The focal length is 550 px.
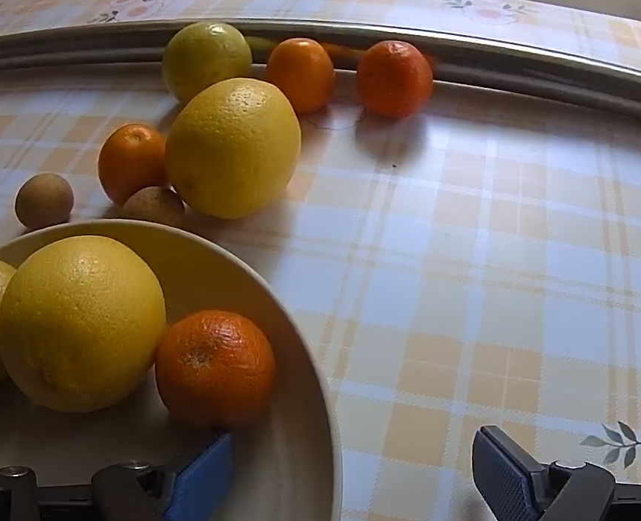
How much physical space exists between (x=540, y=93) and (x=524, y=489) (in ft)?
0.795

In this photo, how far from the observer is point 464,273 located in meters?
0.216

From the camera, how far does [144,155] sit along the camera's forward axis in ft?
0.749

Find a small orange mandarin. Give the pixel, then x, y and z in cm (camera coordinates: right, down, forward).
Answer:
(132, 162), at (-8.1, -4.3, 22.8)

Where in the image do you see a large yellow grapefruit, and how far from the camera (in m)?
(82,334), 0.148 m

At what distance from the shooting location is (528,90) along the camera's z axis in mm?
279

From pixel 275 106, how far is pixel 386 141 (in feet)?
0.236

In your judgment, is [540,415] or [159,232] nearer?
[540,415]

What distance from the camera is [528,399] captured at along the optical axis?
18.0 cm

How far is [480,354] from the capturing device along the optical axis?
193 mm

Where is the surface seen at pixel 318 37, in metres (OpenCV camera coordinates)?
(-0.002, -0.125, 0.296)

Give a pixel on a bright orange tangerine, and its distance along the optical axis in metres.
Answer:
(216, 367), 0.156 metres

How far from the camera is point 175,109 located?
0.999 feet

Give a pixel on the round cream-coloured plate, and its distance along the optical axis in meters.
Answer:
[298,501], 0.151 meters

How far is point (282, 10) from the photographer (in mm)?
379

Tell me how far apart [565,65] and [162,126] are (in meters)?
0.221

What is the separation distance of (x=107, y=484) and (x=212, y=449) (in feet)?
0.105

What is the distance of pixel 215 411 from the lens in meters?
0.158

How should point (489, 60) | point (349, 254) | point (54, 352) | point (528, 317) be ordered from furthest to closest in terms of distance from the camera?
point (489, 60)
point (349, 254)
point (528, 317)
point (54, 352)

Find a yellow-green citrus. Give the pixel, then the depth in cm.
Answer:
[206, 62], 27.1 cm

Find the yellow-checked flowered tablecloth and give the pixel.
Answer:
(604, 263)

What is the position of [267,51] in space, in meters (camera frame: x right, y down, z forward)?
(-0.031, -0.121, 0.307)

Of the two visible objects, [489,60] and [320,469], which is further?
[489,60]
